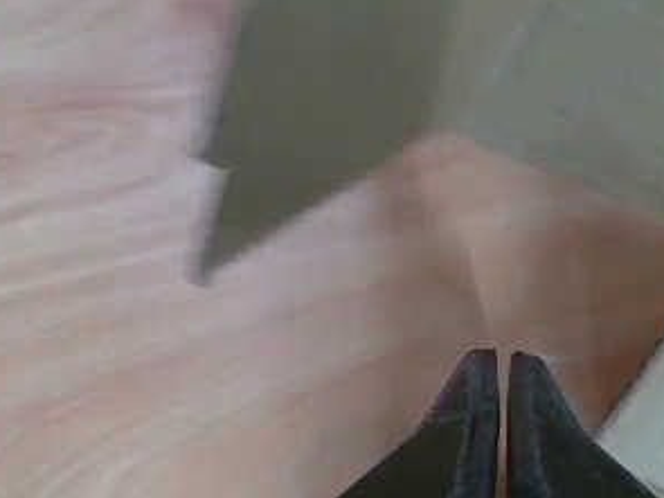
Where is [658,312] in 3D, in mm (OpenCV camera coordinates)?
(58, 11, 165)

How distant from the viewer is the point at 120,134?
16.8 cm

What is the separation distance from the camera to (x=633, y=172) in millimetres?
158

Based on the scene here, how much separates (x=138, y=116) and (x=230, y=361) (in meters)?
0.045

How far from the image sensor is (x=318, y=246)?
17.0 centimetres

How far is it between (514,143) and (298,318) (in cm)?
4.9

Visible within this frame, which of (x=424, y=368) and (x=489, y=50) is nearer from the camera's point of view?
(x=489, y=50)

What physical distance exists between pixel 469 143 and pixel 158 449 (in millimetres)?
80

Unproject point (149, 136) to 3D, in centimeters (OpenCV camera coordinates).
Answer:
(-2.9, -1.8, 16.8)

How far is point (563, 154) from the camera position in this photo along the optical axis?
0.521 ft

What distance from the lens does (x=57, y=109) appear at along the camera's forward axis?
16.8 centimetres

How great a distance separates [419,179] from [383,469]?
7.4 centimetres

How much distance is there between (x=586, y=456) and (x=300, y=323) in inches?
3.23

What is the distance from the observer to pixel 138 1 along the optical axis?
16.1 cm

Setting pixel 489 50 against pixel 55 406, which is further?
pixel 55 406

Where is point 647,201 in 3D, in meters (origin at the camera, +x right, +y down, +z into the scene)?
(0.053, -0.008, 0.159)

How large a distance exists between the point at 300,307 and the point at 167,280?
0.075ft

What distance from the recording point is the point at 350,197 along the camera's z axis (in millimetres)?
166

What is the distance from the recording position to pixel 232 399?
181mm

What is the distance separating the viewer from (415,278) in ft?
0.556
